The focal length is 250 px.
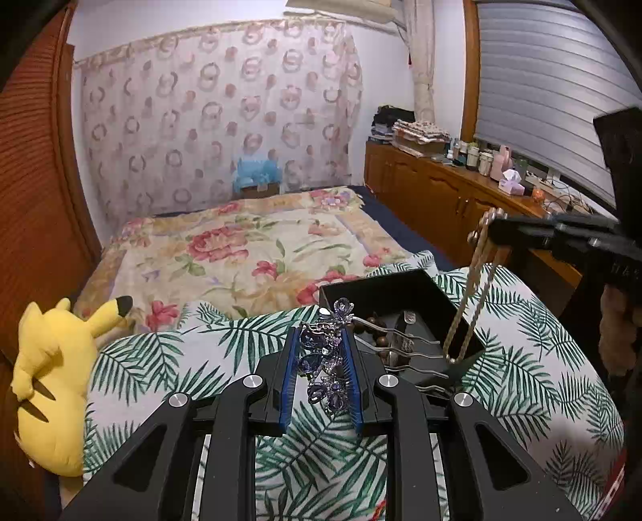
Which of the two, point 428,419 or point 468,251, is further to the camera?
point 468,251

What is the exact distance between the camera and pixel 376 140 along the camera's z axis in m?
1.901

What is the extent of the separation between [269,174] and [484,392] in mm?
1891

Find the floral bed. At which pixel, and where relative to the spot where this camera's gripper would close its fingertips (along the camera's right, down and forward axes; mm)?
(225, 257), offset (-359, -96, 749)

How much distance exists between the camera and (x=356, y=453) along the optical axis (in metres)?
0.168

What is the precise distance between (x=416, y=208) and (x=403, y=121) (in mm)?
661

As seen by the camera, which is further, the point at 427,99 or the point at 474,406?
the point at 427,99

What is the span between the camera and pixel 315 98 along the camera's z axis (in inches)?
62.45

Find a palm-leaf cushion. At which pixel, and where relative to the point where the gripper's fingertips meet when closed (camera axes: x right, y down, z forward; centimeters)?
(161, 361), offset (-18.0, 6.5, 9.4)

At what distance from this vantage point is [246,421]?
2.48 inches

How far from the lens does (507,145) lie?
1.163m

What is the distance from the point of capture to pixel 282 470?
15.4 cm

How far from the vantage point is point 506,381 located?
0.209m

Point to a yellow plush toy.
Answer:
(52, 381)

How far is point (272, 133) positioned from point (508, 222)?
76.69 inches

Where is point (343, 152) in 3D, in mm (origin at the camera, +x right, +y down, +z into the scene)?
(192, -1023, 1921)

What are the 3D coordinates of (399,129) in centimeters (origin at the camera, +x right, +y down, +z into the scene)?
(57.0, -104.5, 151.4)

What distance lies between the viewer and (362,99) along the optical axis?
1707mm

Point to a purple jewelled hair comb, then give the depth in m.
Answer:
(325, 357), 0.118 m

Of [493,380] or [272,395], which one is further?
[493,380]

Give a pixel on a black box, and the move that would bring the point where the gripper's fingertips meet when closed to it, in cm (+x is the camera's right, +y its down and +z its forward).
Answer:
[401,293], offset (9.6, -1.1, 15.3)

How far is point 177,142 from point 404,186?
1724 millimetres
